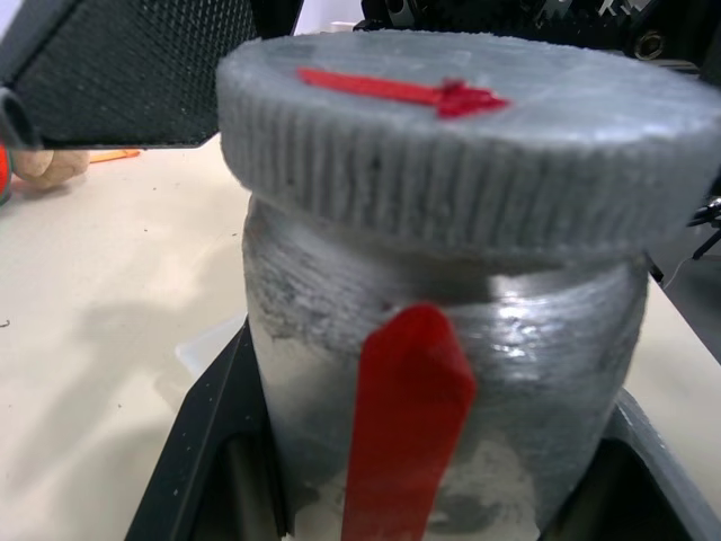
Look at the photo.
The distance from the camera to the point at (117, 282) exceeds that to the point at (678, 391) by 2.4in.
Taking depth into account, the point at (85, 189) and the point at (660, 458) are 18.9in apart.
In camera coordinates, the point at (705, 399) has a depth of 10.0in.
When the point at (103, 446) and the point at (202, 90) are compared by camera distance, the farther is the point at (103, 446).
